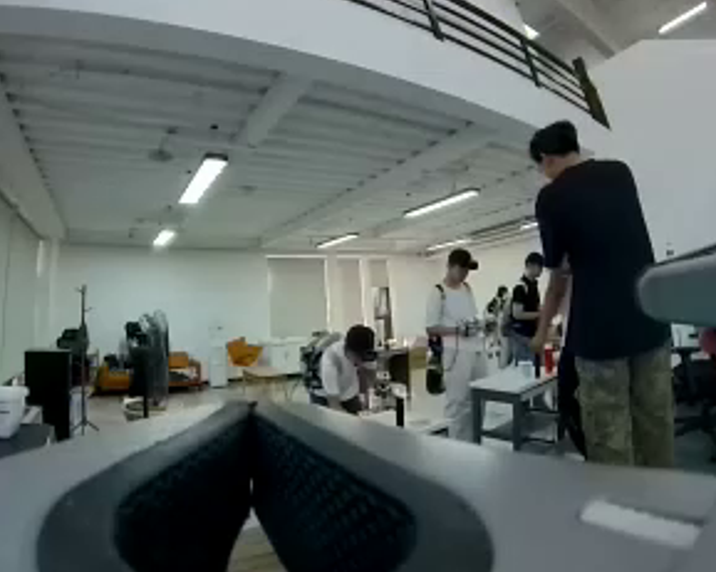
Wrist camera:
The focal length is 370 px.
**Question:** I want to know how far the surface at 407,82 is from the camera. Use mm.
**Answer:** 2007 millimeters or so.

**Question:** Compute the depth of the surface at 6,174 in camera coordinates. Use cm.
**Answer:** The surface at 6,174 sits about 217.2 centimeters away.

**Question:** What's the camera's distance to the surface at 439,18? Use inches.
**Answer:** About 101.0 inches.

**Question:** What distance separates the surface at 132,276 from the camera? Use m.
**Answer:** Somewhere near 4.884 meters.

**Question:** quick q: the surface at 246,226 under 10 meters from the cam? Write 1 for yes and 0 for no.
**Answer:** 1

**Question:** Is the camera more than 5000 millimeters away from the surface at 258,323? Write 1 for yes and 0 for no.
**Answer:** 1

